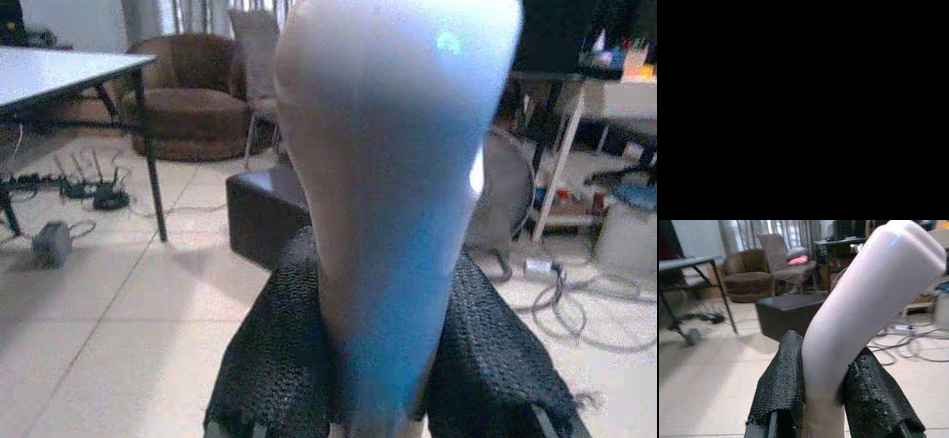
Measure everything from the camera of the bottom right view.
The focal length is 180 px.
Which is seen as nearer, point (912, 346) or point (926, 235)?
point (926, 235)

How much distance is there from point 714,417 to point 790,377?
0.967m

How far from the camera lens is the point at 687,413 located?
2.869 ft

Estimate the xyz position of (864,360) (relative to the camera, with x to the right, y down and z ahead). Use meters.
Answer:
(0.022, 0.012, 0.066)

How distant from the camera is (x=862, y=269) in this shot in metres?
0.062

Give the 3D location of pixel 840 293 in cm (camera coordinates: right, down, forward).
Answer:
(1.3, -1.2, 6.5)

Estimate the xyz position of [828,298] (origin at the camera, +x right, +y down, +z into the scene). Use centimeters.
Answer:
(0.9, -1.1, 7.1)

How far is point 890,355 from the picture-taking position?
1.075 meters

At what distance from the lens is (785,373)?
60 millimetres

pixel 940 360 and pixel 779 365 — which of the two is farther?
pixel 940 360

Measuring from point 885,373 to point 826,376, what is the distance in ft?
0.068

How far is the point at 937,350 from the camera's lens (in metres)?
1.064

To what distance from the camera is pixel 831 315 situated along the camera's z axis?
0.215ft

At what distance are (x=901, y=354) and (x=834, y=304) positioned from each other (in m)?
1.157

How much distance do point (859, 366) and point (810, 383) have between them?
2.0 cm

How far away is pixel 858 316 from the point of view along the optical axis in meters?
0.062

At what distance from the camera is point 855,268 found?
64mm

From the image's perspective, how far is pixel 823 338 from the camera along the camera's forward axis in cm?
6.6

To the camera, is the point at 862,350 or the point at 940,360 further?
the point at 940,360
